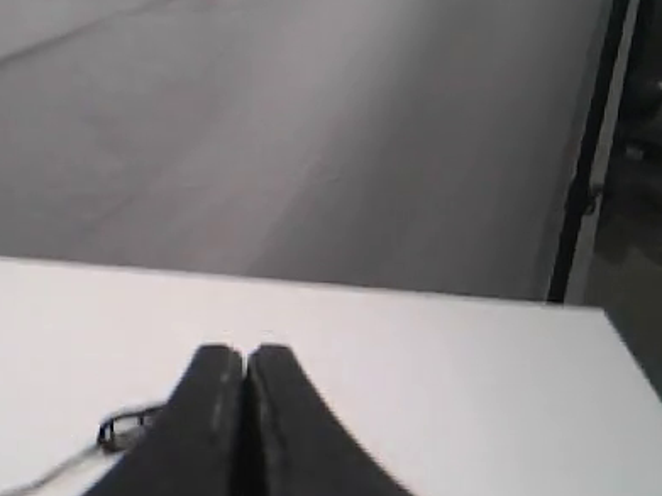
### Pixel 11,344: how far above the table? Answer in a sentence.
Measured up from the table, pixel 11,344 is at 0.0 in.

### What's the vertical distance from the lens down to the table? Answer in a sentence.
The camera is 14.0 in above the table.

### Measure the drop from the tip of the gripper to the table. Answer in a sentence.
The fingertips are 10.9 in off the table.

